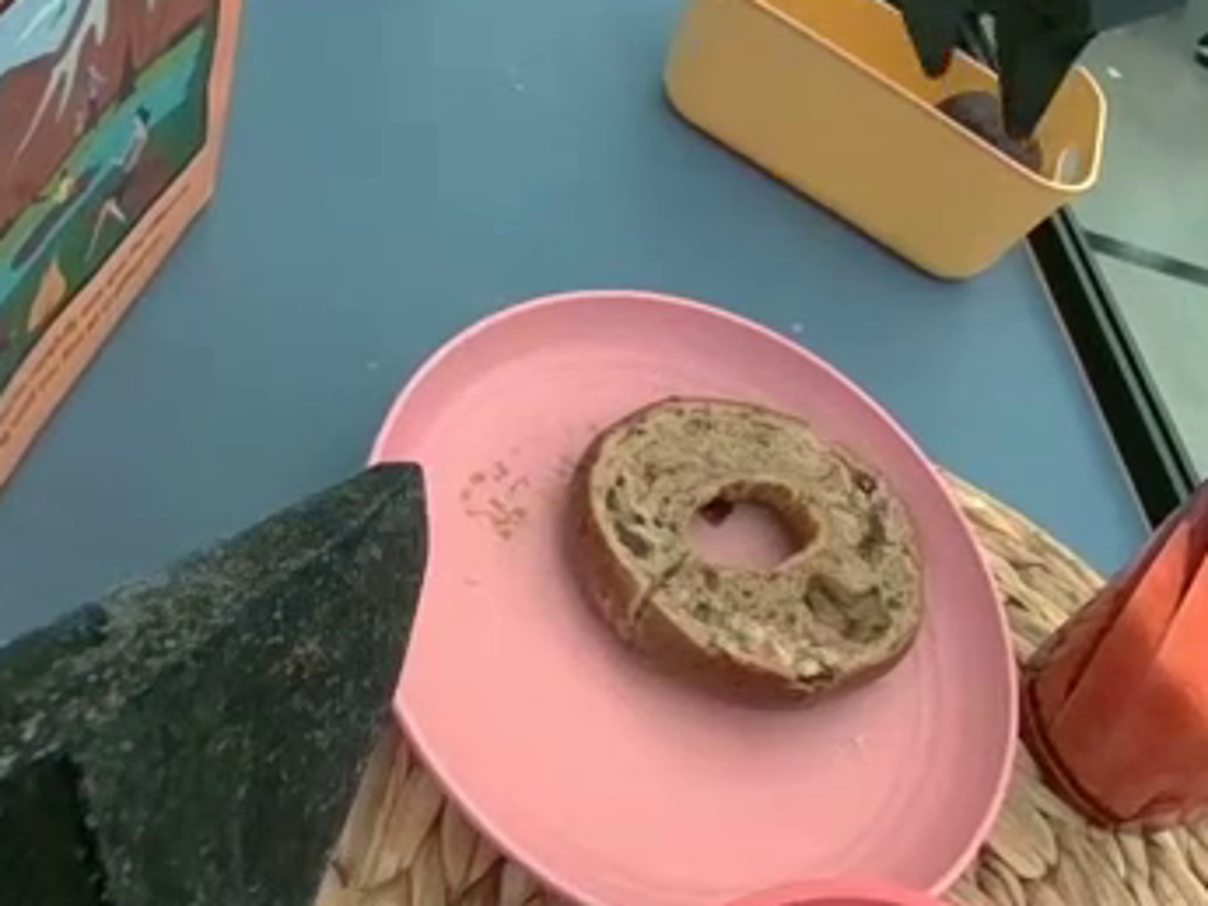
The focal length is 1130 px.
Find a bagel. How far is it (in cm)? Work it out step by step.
Pixel: (793, 631)
Edges: (578, 468), (913, 635)
Size in pixels = √((913 - 578)² + (635 - 468)²) = 374 px
Real size ≈ 10.8 cm
Distance from the camera = focal length · real size / size in pixels = 1130 · 10.8 / 374 = 32.6 cm
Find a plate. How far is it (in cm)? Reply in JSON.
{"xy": [674, 799], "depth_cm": 28.0}
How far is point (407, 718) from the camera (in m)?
0.25
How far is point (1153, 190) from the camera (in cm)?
274.3
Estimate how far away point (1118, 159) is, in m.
2.78
